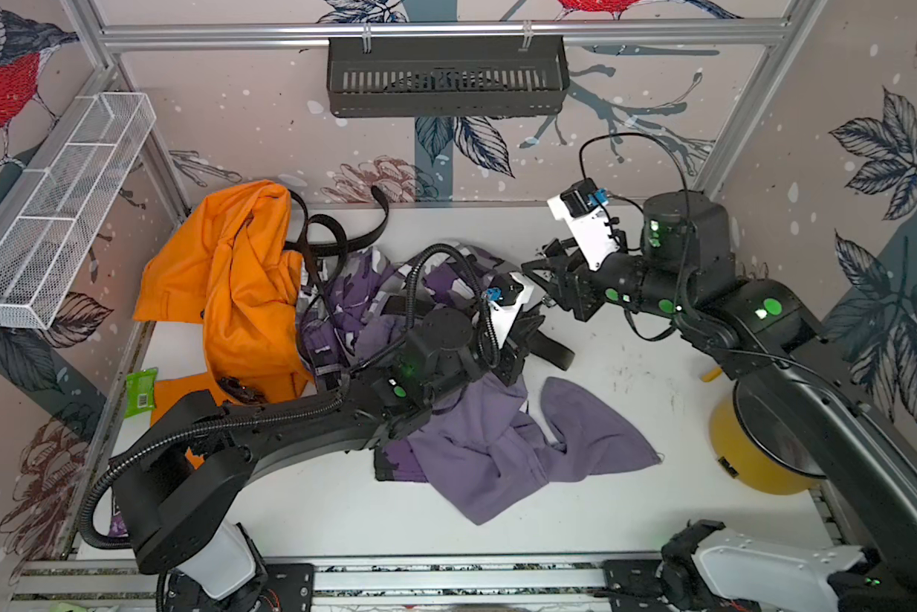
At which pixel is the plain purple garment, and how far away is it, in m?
(477, 446), 0.836 m
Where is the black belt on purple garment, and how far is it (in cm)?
(510, 371), 66.5 cm
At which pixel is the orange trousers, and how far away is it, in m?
(232, 270), 0.964 m
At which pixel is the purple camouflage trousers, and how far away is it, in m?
(354, 306), 0.975 m
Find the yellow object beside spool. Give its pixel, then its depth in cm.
(736, 456), 83.5 cm
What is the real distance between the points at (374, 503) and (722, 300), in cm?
60.4
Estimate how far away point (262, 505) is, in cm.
83.3
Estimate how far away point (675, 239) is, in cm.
49.3
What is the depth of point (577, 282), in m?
0.57
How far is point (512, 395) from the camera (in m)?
0.83
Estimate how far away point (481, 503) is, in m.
0.80
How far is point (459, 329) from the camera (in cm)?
59.7
